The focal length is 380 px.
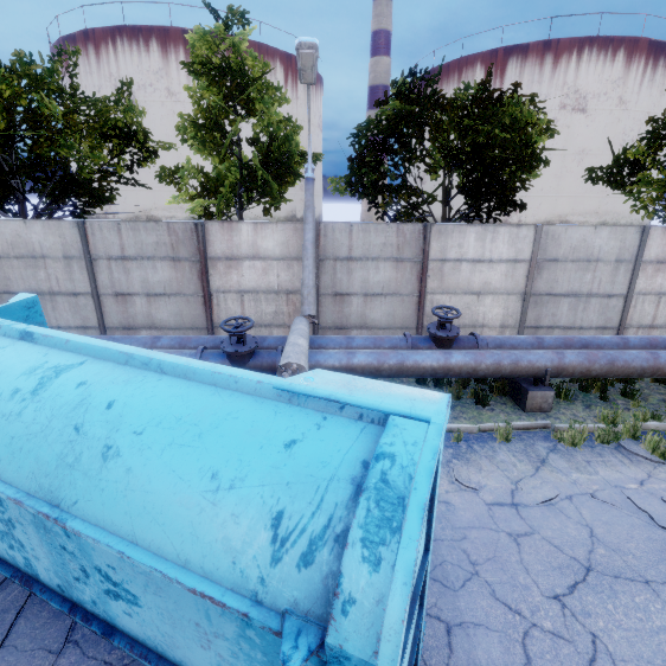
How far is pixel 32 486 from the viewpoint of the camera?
2.98m

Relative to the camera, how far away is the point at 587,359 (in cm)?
785

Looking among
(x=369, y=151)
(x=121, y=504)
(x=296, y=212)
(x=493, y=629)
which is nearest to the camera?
(x=121, y=504)

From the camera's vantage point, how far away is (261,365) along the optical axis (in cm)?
761

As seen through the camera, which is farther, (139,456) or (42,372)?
(42,372)

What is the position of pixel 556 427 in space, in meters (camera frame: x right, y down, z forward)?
(4.33, 1.82, 7.40)

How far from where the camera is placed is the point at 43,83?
10.4 meters

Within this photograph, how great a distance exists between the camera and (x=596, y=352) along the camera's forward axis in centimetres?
798

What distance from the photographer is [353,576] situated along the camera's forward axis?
1957mm

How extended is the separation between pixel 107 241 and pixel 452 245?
8.83 m

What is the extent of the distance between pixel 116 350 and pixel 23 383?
2.81 ft

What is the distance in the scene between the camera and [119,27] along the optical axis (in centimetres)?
5915

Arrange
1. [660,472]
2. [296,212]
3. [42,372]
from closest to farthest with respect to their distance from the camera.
[42,372]
[660,472]
[296,212]

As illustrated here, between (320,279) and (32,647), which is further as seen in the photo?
(320,279)

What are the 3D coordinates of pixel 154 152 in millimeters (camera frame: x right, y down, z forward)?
(-6101, -6192, 12830)

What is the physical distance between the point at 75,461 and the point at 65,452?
15 cm

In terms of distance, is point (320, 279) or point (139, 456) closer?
point (139, 456)

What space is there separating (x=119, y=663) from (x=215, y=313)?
7.72 m

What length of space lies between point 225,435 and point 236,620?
1111 millimetres

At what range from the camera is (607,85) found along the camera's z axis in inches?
2473

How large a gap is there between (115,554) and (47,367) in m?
2.06

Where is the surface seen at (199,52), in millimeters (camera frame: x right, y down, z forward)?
(-5072, -10670, 14181)

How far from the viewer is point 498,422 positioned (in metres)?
7.76
